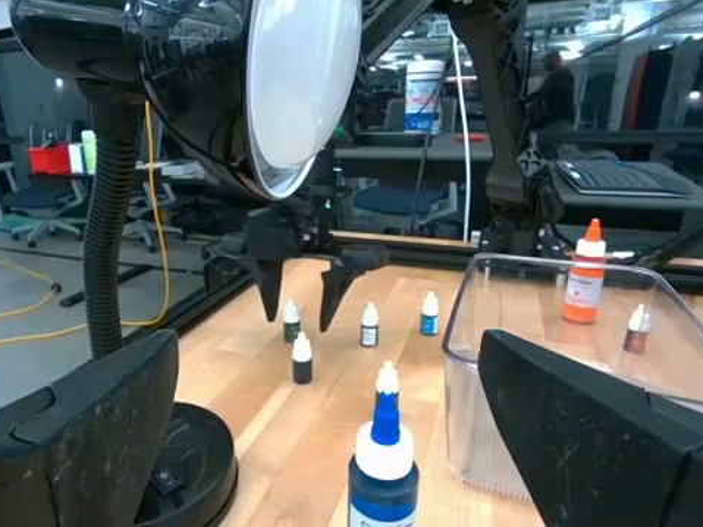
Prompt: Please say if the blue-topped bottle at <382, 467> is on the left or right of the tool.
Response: right

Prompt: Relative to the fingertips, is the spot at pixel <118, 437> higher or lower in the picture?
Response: Lower

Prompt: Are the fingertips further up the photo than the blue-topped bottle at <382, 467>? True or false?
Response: True

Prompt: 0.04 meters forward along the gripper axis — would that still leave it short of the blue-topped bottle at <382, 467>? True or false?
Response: True

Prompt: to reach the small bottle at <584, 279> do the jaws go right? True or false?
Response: True

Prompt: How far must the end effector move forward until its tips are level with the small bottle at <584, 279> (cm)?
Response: 32.0

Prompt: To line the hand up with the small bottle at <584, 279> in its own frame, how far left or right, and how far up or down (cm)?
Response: 26.7 to the right / 10.7 down

